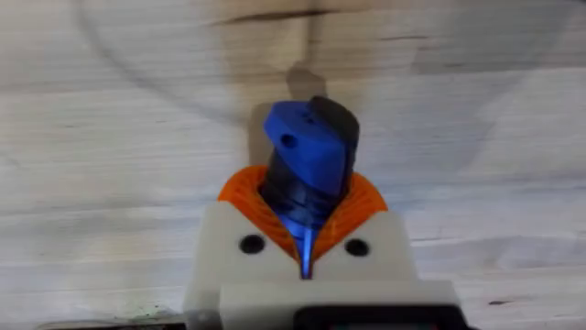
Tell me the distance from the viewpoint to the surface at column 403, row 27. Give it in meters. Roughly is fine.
approx. 0.17 m
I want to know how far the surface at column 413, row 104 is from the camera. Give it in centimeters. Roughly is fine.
approx. 20 cm
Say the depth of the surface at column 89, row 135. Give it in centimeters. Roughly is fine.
approx. 20 cm
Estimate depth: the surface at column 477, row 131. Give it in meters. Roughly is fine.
approx. 0.21 m
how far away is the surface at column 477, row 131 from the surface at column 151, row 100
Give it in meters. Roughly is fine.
approx. 0.20 m
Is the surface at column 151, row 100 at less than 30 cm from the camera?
yes
